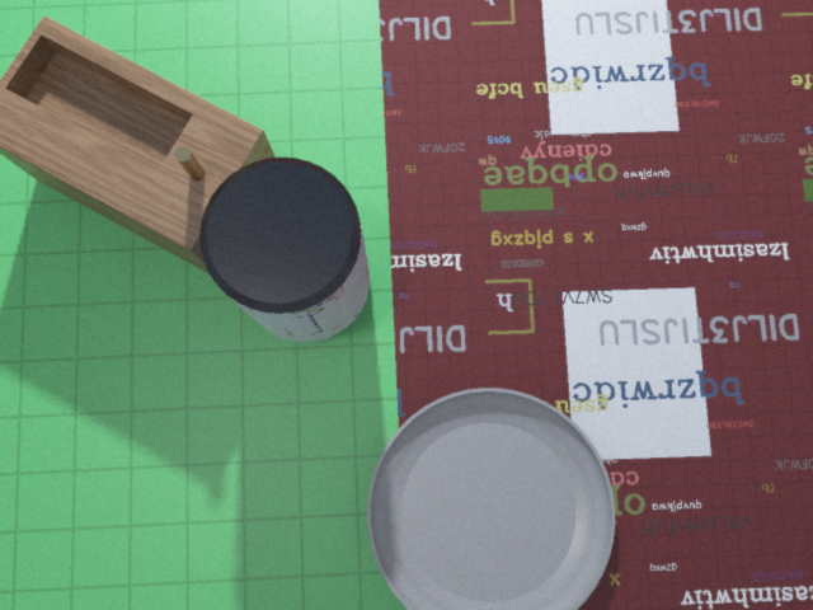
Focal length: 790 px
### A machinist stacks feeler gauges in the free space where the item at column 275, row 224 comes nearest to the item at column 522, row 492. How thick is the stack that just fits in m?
0.063 meters

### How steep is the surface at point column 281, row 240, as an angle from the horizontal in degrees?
0 deg

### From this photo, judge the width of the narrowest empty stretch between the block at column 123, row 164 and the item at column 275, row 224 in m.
0.005 meters

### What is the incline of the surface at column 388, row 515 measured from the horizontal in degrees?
22 deg

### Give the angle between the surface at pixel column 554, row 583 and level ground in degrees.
18 deg

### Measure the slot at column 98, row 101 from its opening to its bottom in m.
0.018 meters

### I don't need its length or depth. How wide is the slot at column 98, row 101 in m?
0.034 meters

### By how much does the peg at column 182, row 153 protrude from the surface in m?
0.028 meters

